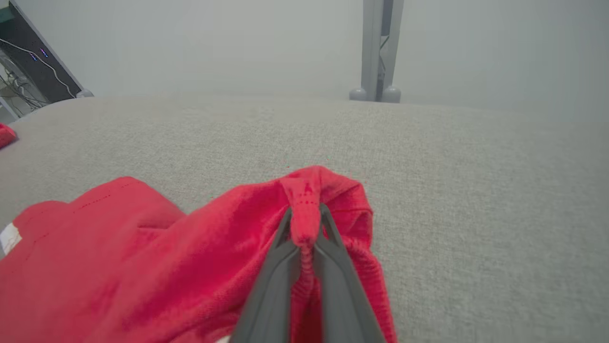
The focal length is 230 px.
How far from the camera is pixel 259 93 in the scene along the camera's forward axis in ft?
2.055

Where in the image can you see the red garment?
(142, 267)

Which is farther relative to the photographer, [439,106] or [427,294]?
[439,106]

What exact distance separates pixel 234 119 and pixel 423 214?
214mm

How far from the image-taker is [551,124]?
20.2 centimetres

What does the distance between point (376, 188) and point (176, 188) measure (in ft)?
0.512

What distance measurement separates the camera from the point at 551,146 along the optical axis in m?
0.179

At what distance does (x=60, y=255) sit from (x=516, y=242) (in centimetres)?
26.1

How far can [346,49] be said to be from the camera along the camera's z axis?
0.483 metres

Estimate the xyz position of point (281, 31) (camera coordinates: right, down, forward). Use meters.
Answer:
(-0.045, -0.338, 0.492)

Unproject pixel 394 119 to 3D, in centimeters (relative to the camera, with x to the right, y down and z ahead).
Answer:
(8.9, -7.0, 22.9)

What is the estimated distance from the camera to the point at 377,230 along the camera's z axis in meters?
0.142

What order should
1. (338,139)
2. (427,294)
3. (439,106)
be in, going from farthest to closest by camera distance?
(439,106)
(338,139)
(427,294)

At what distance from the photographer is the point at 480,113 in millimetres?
226

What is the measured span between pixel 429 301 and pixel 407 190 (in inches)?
2.85

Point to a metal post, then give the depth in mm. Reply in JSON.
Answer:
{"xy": [374, 47], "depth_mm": 471}

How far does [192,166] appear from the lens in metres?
0.206

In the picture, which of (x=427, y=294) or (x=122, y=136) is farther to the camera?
(x=122, y=136)

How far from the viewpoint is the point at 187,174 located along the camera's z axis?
0.658ft
